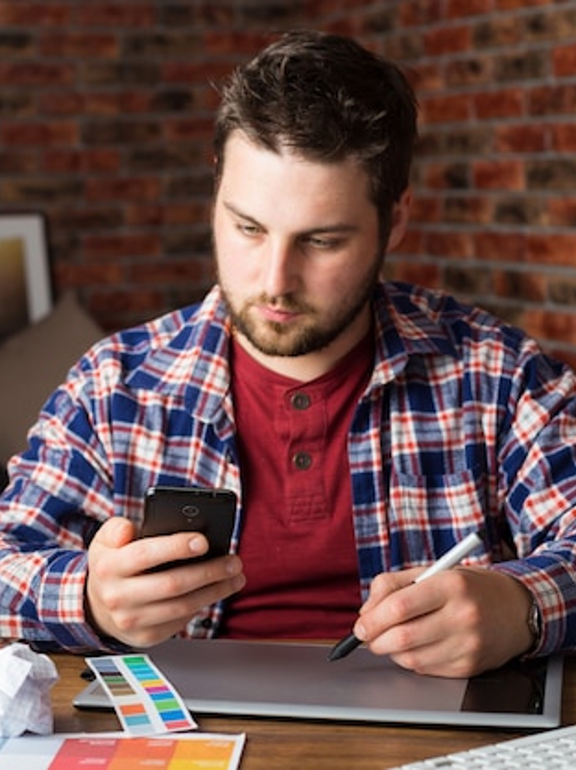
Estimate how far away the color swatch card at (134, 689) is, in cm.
135.4
